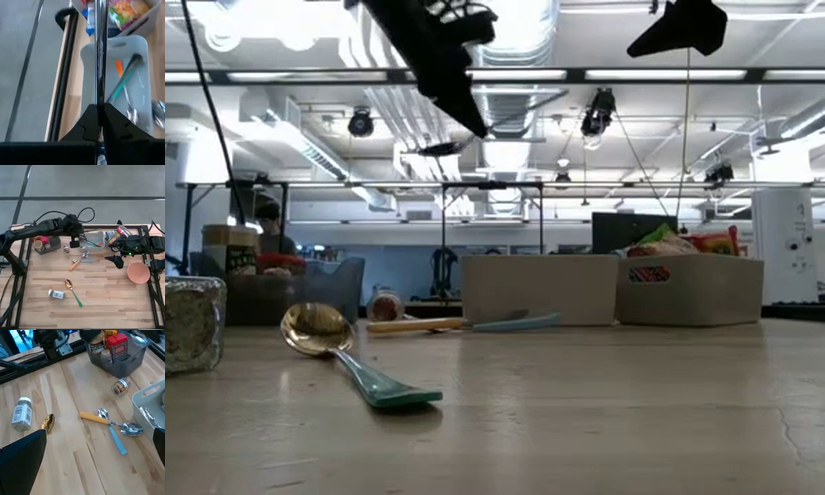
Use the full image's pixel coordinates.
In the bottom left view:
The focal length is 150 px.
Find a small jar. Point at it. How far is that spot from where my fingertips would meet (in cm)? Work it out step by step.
Where the fingertips would meet: pixel (104, 437), depth ~ 10.9 cm
Small jar: pixel (120, 386), depth ~ 45.6 cm
Forward = object depth - fingertip depth = 45.6 - 10.9 = 34.7 cm
Right of the fingertips ~ 8.3 cm
Down from the fingertips ~ -9.6 cm
Straight-line distance = sqrt(forward**2 + right**2 + down**2) = sqrt(34.7**2 + 8.3**2 + (-9.6)**2) = 36.9 cm
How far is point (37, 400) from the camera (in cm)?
54.0
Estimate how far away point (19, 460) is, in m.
0.07
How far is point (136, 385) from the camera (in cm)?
49.3
